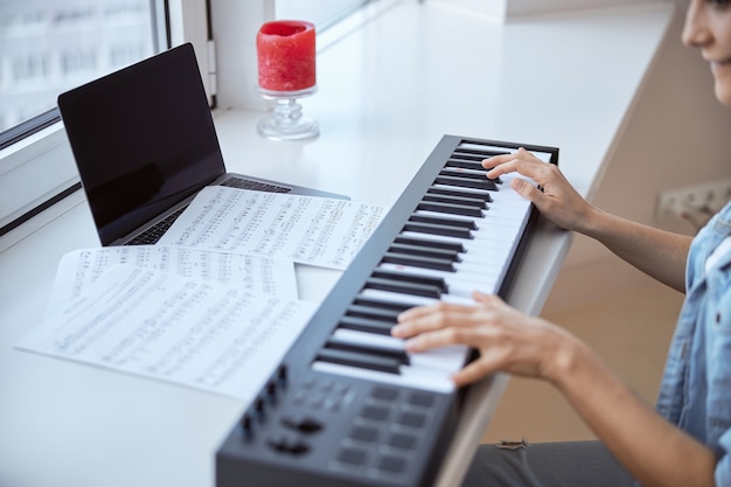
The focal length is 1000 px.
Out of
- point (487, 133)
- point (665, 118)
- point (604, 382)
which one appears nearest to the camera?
point (604, 382)

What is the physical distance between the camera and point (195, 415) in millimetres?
896

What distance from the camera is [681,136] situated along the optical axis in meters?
2.62

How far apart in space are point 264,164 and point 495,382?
0.66 metres

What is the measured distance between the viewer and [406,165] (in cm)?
147

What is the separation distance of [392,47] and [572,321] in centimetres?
95

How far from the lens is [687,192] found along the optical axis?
8.94 feet

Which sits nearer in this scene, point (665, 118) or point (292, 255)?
point (292, 255)

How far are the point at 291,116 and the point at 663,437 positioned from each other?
86 cm

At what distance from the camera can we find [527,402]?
2.29 meters

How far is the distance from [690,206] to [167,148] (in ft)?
6.12

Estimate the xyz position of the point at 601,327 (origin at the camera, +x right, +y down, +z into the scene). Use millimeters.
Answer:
(607, 216, 2580)

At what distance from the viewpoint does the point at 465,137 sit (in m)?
1.47

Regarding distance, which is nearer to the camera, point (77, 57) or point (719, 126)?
point (77, 57)

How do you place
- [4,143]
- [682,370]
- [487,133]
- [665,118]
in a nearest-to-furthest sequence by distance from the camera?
[682,370] < [4,143] < [487,133] < [665,118]

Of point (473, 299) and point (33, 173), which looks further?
point (33, 173)

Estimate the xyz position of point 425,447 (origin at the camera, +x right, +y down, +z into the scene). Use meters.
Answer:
(0.05, 0.15, 0.76)

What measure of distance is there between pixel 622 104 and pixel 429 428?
1078 millimetres

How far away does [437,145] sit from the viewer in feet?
4.60

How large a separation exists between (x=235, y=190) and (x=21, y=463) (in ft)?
1.80

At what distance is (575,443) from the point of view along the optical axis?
1.33 meters

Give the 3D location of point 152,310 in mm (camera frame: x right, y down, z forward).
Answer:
(-218, 68, 1026)

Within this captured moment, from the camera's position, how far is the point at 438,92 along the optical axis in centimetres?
177
